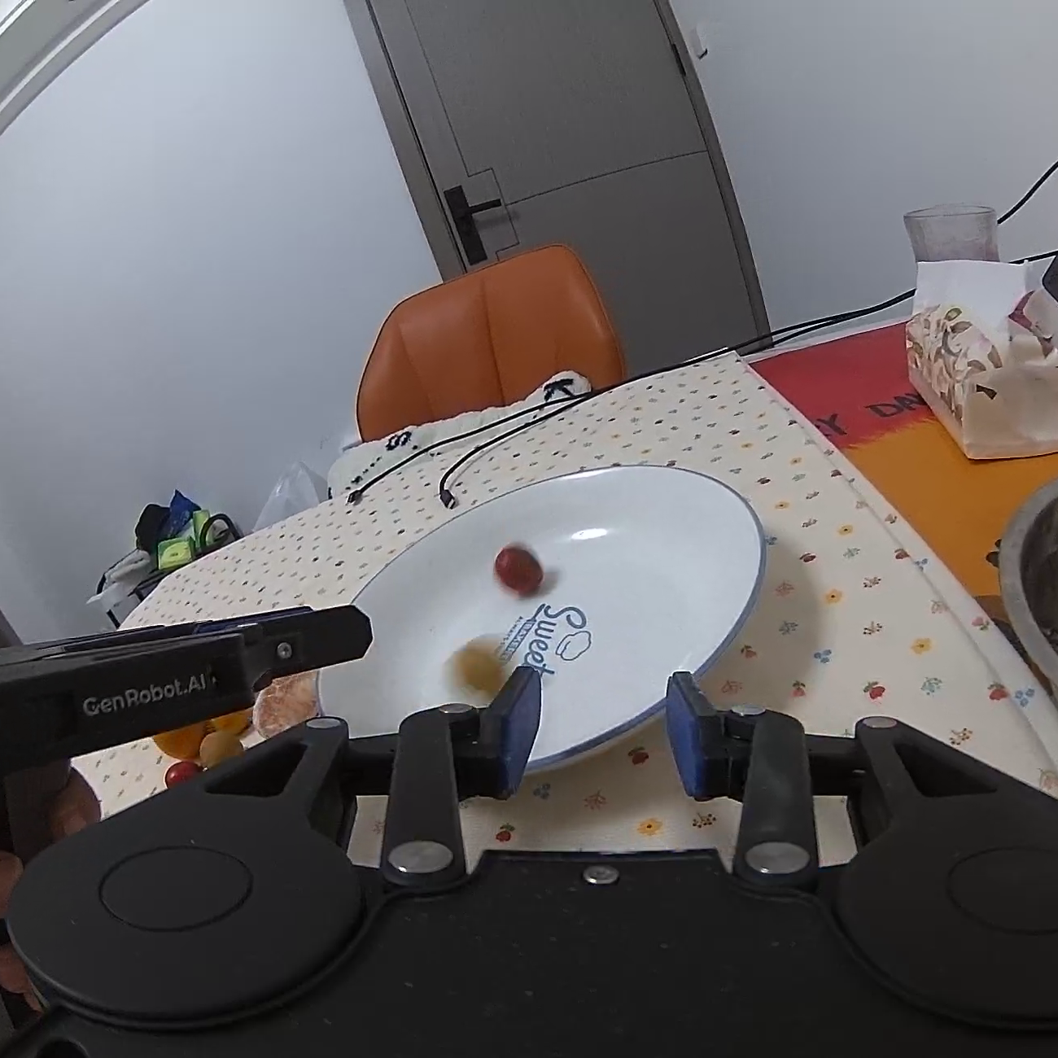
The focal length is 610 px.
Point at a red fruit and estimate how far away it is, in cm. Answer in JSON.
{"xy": [518, 567], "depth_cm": 31.1}
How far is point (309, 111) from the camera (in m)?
1.286
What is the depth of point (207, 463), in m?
1.724
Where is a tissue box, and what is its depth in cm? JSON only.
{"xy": [1006, 395], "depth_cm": 27.2}
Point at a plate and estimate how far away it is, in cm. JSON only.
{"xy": [653, 556], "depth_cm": 29.3}
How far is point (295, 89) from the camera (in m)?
1.240
